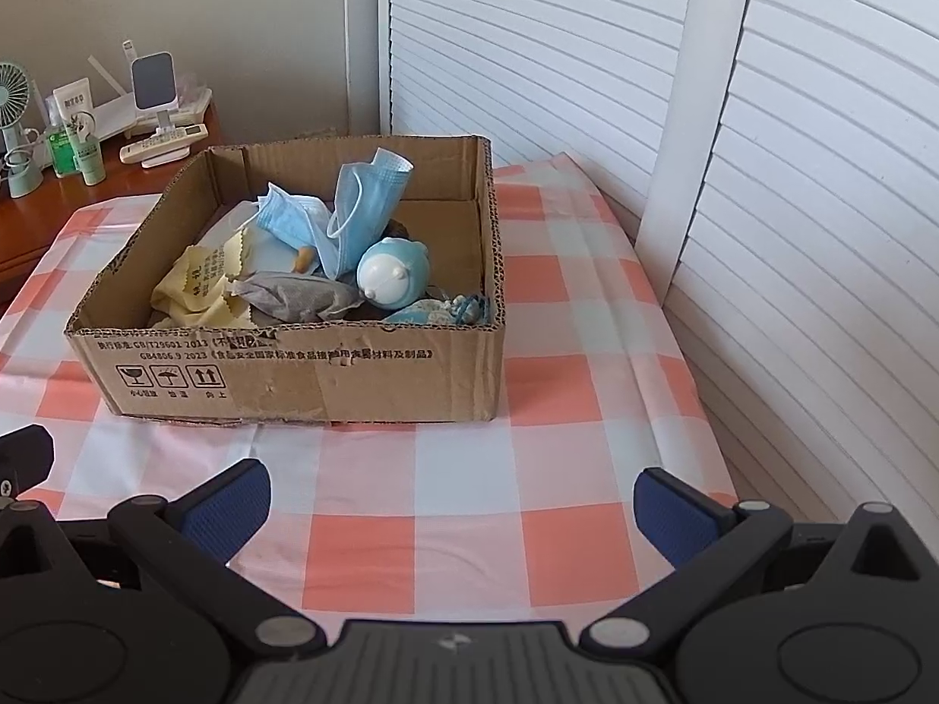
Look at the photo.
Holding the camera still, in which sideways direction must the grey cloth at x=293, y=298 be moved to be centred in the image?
right

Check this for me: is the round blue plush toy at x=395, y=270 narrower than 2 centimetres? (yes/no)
no

